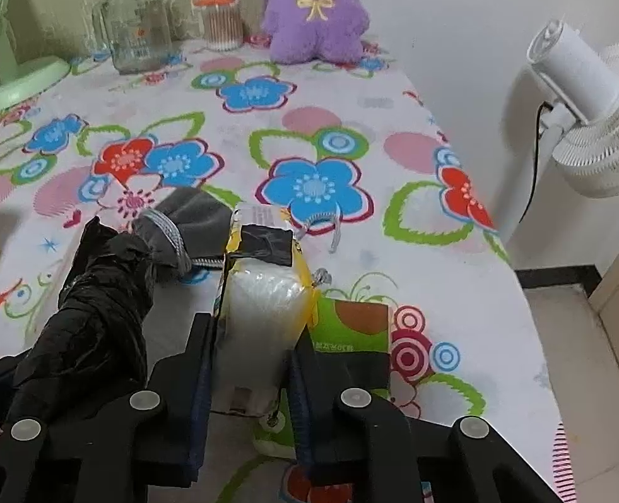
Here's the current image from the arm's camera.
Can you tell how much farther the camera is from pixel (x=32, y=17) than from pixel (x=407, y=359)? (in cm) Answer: 26.8
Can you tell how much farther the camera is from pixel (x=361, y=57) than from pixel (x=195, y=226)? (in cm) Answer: 25.2
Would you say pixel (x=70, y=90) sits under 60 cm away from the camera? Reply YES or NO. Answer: YES
